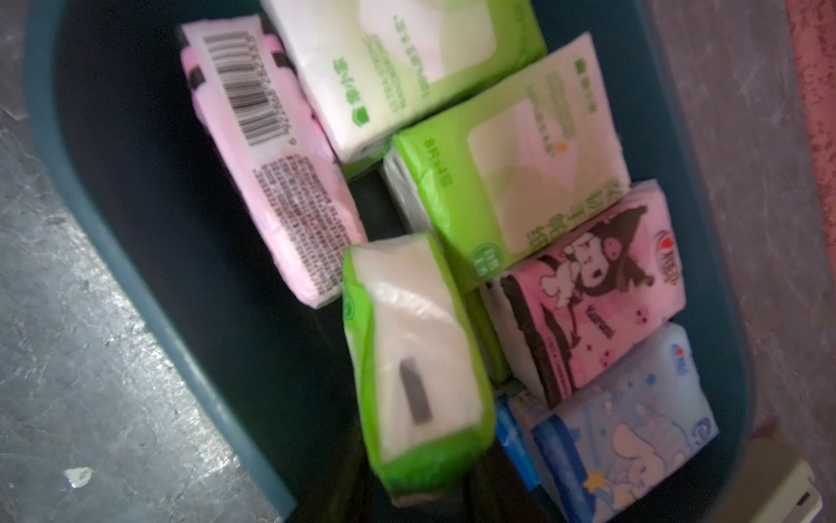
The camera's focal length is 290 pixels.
If the image were flipped left-to-right, on which side of the green packet seen at (503,171) would the barcoded pink packet seen at (254,111) be, right or left?

right

Does moving the green packet seen at (503,171) a short way to the right in the image take it farther from the barcoded pink packet seen at (254,111)?

yes

Does moving the pink cartoon-print packet seen at (590,297) to the image centre require decreasing its x-coordinate?

yes

